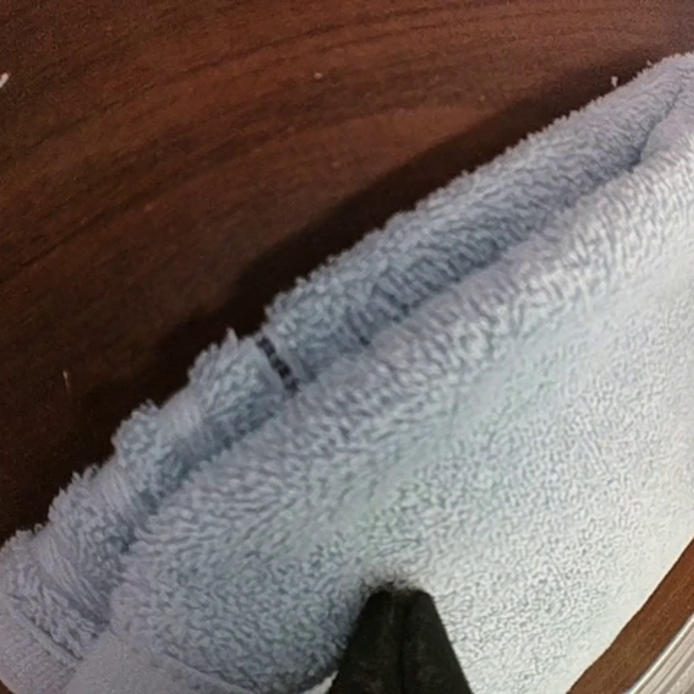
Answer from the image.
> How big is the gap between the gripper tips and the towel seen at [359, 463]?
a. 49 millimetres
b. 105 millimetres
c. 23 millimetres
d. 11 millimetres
a
